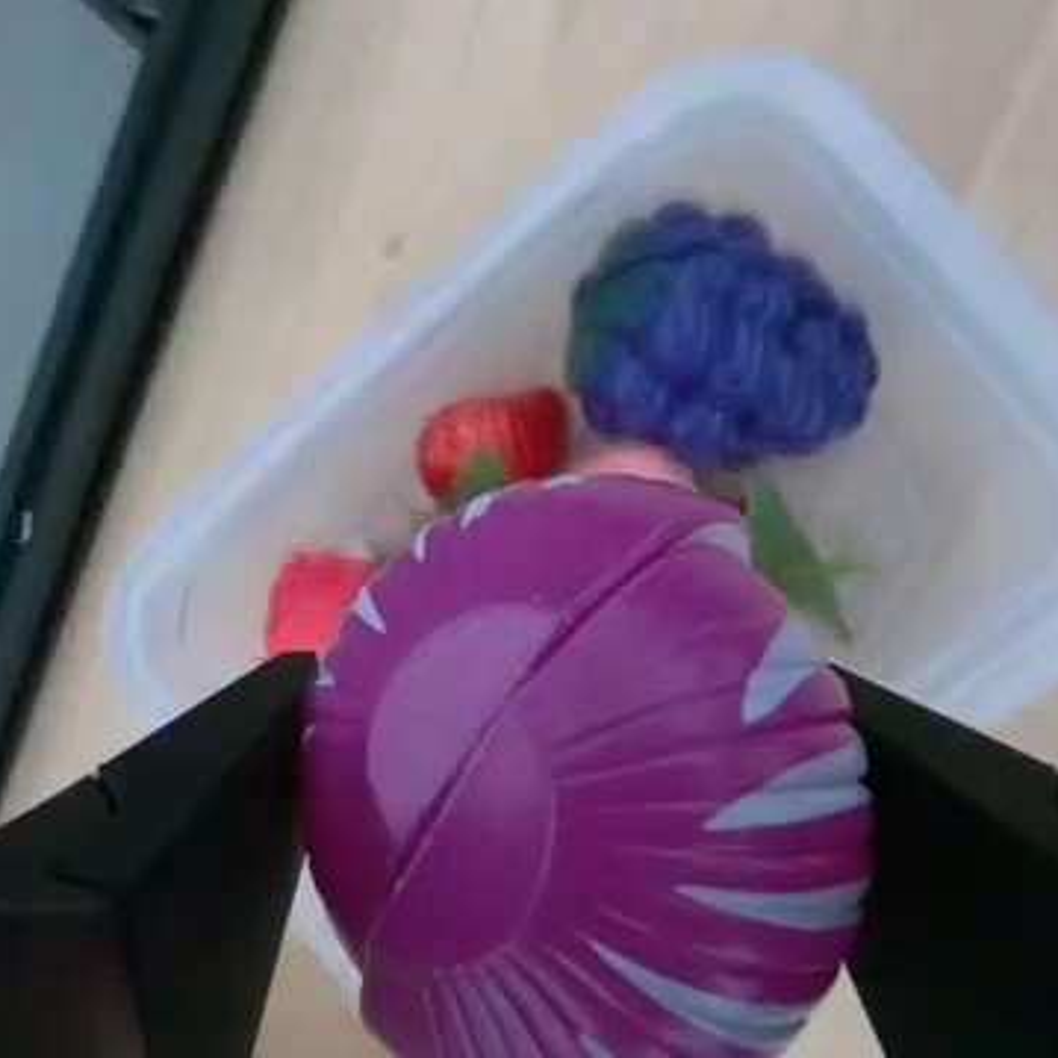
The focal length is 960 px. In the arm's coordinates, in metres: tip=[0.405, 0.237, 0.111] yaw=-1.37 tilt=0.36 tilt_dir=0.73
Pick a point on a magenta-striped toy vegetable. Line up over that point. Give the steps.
Magenta-striped toy vegetable: at (582, 770)
Spot straight below the gripper: (552, 703)
Error right in the image ≈ 0.006 m
Error up in the image ≈ 0.002 m
Image right, in the arm's axes = (cos(yaw), sin(yaw)) = (cos(-1.37), sin(-1.37)) = (0.199, -0.980)
Image up, in the arm's axes = (-sin(yaw), cos(yaw)) = (0.980, 0.199)
Move = error right · image right + error up · image up = 0.006 · (0.199, -0.980) + 0.002 · (0.980, 0.199) = (0.003, -0.005) m
Target = tip + move = (0.405, 0.237) + (0.003, -0.005) = (0.408, 0.232) m
Distance to move = √(0.003² + (-0.005)²) = 0.006 m
Lined up already (within 0.02 m)? 0.006 < 0.02, so yes
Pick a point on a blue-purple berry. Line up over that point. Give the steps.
Blue-purple berry: at (723, 331)
Spot straight below the gripper: (552, 703)
Error right in the image ≈ 0.024 m
Error up in the image ≈ 0.052 m
Image right, in the arm's axes = (cos(yaw), sin(yaw)) = (cos(-1.37), sin(-1.37)) = (0.199, -0.980)
Image up, in the arm's axes = (-sin(yaw), cos(yaw)) = (0.980, 0.199)
Move = error right · image right + error up · image up = 0.024 · (0.199, -0.980) + 0.052 · (0.980, 0.199) = (0.056, -0.013) m
Target = tip + move = (0.405, 0.237) + (0.056, -0.013) = (0.461, 0.224) m
Distance to move = √(0.056² + (-0.013)²) = 0.057 m
Lined up already (within 0.02 m)? 0.057 ≥ 0.02, so no
